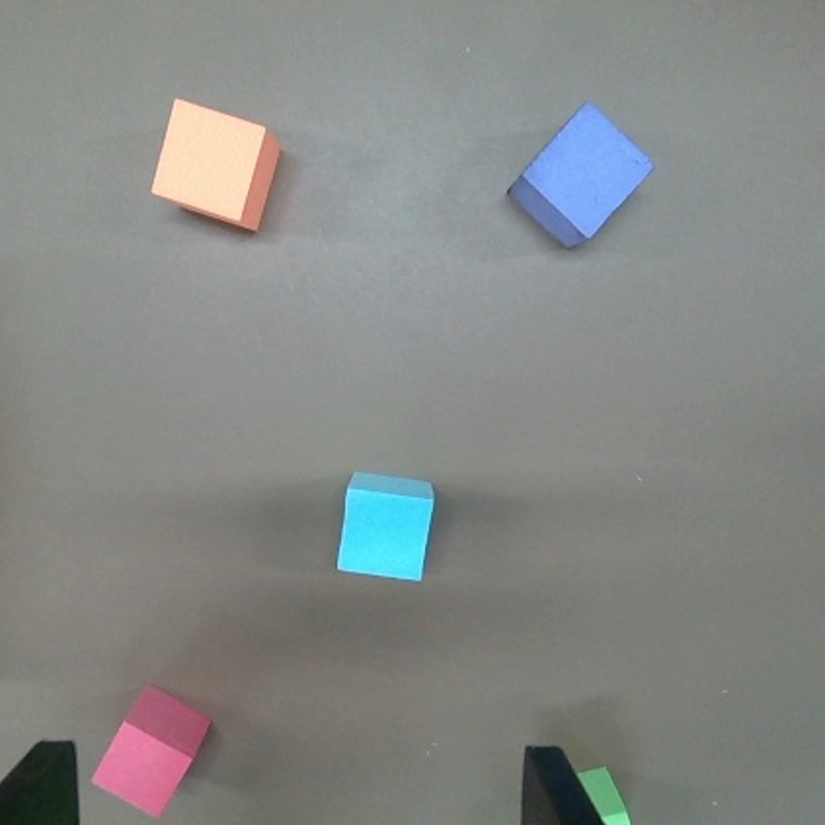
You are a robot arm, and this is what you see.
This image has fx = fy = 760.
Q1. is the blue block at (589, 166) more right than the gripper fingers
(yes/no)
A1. Yes.

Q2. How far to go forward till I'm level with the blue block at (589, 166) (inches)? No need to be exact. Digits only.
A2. 13

